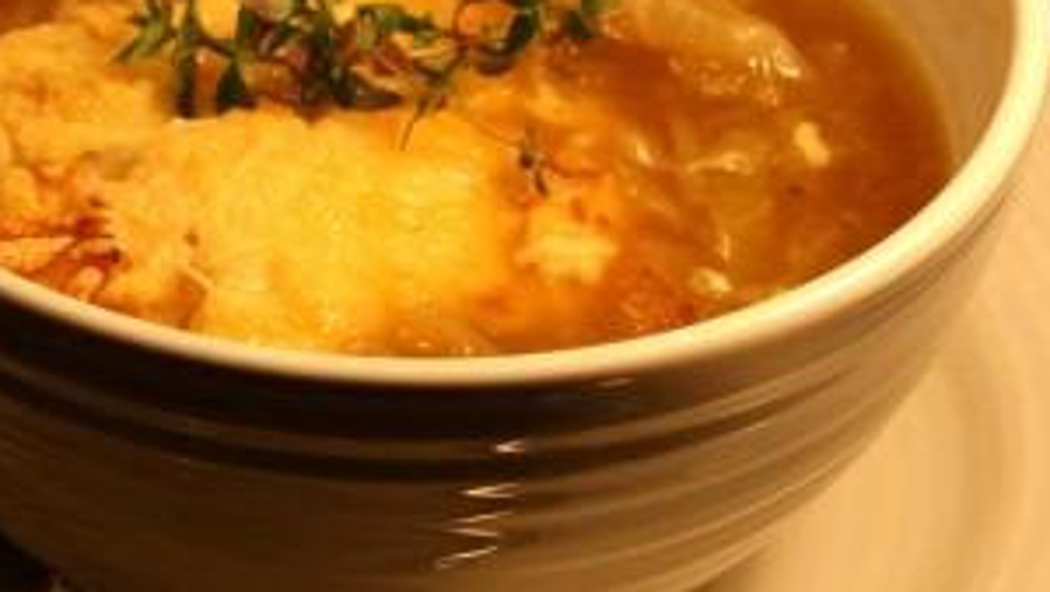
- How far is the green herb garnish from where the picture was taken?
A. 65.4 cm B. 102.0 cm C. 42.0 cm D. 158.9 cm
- C.
